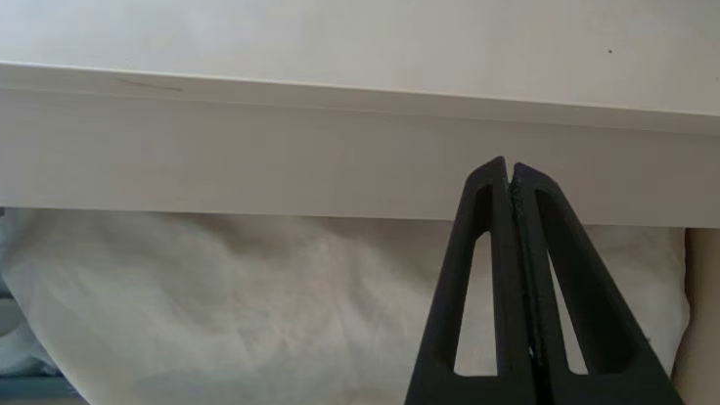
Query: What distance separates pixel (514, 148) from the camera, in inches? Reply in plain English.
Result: I'd say 13.8 inches.
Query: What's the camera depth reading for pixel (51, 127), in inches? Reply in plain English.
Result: Depth: 13.5 inches.
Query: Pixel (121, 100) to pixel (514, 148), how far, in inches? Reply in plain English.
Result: Around 8.0 inches.
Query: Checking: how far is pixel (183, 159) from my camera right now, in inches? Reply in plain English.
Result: That's 14.1 inches.
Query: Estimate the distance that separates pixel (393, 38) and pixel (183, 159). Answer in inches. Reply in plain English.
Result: Looks like 5.2 inches.
